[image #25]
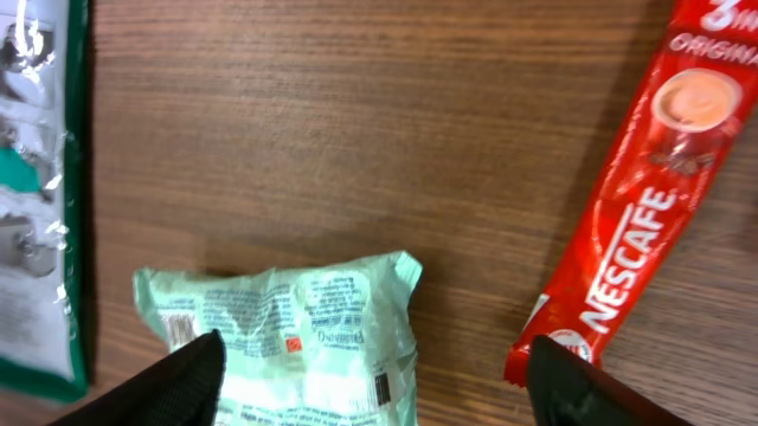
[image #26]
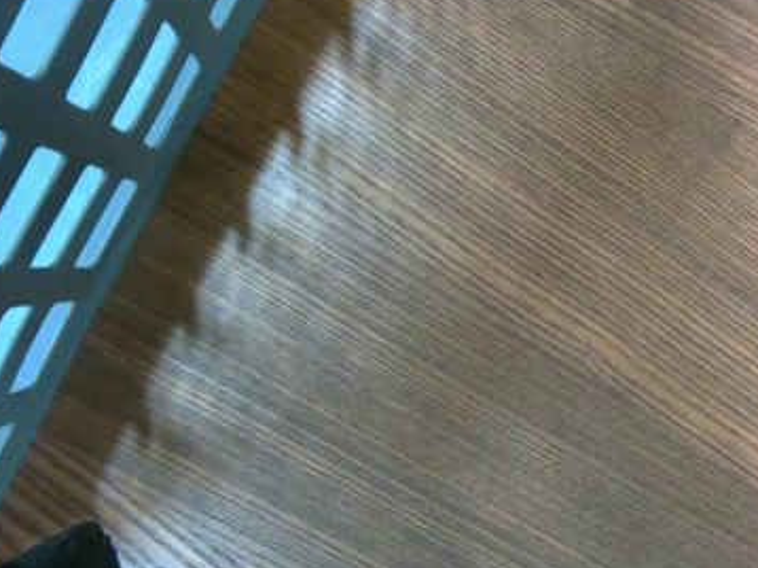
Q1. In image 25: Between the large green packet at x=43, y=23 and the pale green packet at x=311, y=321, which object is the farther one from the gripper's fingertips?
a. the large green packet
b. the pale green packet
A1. a.

